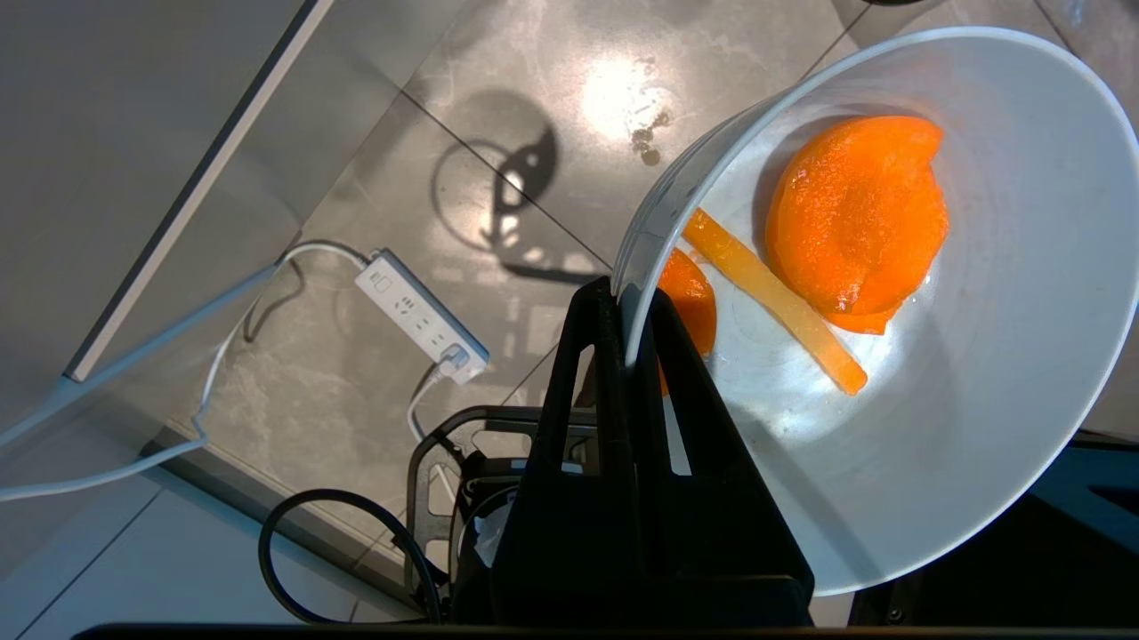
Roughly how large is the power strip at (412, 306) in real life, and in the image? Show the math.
True span ≈ 21.0 cm
Endpoints: (370, 264), (479, 373)
Span in the image = √((479 − 370)² + (373 − 264)²) = 154 px
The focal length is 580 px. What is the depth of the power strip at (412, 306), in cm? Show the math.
Distance = focal length × true span / span in the image = 580 × 21.0 / 154 = 79.1 cm
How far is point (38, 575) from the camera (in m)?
0.616
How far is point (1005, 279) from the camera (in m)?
0.137
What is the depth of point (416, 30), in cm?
53.3
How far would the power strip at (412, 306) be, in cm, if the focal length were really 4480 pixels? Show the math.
Distance = focal length × true span / span in the image = 4480 × 21.0 / 154 = 610.9 cm
